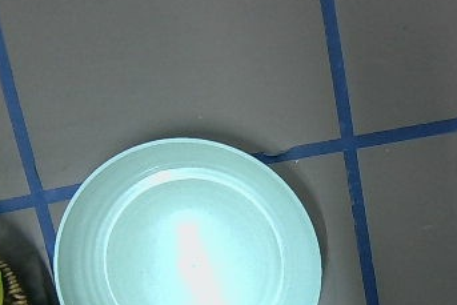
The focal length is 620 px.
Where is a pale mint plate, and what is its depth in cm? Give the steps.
Position in the image: (187, 265)
Edge pixels: (55, 267), (320, 267)
Size in pixels = 320 - 55 = 265 px
Actual size ~ 19.5 cm
Distance = focal length * actual size / size in pixels = 620 * 19.5 / 265 = 45.6 cm
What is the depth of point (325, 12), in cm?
44.4
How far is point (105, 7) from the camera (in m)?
0.44
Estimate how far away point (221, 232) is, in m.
0.47
